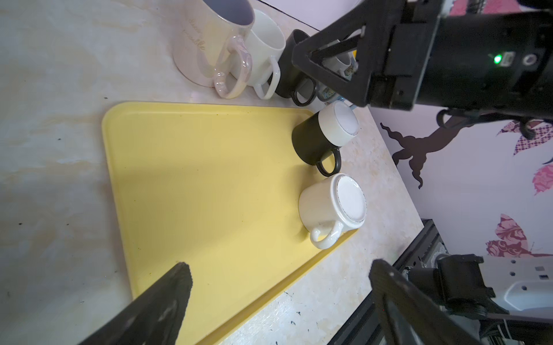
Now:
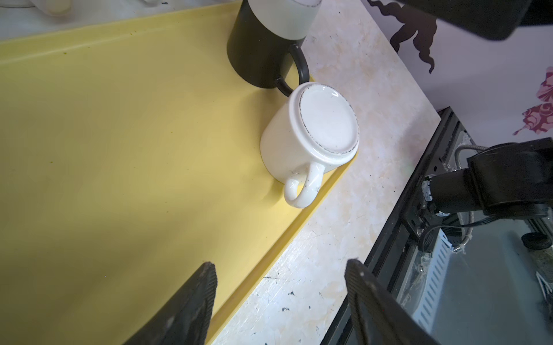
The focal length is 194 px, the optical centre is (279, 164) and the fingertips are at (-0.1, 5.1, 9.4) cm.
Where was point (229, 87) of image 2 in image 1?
[288, 157]
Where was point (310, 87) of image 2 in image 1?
[343, 176]
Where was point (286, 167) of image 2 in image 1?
[316, 219]
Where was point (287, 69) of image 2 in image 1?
[325, 157]
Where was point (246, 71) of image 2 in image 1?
[300, 150]
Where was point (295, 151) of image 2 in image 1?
[325, 210]
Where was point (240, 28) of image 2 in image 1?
[304, 126]
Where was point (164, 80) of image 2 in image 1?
[256, 143]
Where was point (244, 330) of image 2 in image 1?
[265, 324]
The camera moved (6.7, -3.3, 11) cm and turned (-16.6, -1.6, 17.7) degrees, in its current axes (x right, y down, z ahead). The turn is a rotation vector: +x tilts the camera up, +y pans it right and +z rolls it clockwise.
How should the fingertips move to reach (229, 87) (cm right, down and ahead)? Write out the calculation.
In image 1: (288, 157)
Lens distortion: small
Corrected for the turn = (288, 157) rotated by (16.6, 1.6, -17.7) degrees = (282, 96)
Shift in x = 282 - 229 = 53 px
Pixels from centre = 282 - 279 = 3 px
Depth = (focal length * move right - pixels from centre * move ahead) / shift = (194 * 6.7 - 3 * 11) / 53 = (1299.8 - 33) / 53 = 1266.8 / 53 = 23.9 cm
Right of the camera ≈ -6.3 cm
Down from the camera ≈ -8.9 cm
Offset = (right, down, depth) - fingertips = (-6.3, -8.9, 23.9) - (-0.1, 5.1, 9.4) = (-6.2, -14.0, 14.5) cm
Is that point where the fingertips would close? no
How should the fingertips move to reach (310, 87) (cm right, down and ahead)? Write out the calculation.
In image 1: (343, 176)
Lens distortion: small
Corrected for the turn = (343, 176) rotated by (16.6, 1.6, -17.7) degrees = (343, 97)
Shift in x = 343 - 310 = 33 px
Pixels from centre = 343 - 279 = 64 px
Depth = (focal length * move right - pixels from centre * move ahead) / shift = (194 * 6.7 - 64 * 11) / 33 = (1299.8 - 704) / 33 = 595.8 / 33 = 18.1 cm
Right of the camera ≈ 2.9 cm
Down from the camera ≈ -6.8 cm
Offset = (right, down, depth) - fingertips = (2.9, -6.8, 18.1) - (-0.1, 5.1, 9.4) = (3.0, -11.9, 8.7) cm
Is that point where the fingertips would close? no
